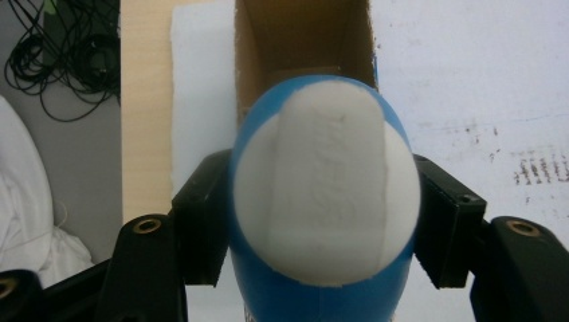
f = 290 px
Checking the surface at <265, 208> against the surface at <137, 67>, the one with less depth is the surface at <265, 208>.
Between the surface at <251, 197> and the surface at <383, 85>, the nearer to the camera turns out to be the surface at <251, 197>.
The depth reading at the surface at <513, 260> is 6.0 cm.
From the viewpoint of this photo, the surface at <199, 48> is 40.3 cm away.
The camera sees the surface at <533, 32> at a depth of 35.4 cm.
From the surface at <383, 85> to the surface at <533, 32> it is 19.2 cm.
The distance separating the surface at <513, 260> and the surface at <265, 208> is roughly 5.4 cm.
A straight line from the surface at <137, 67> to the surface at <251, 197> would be 43.2 cm long.
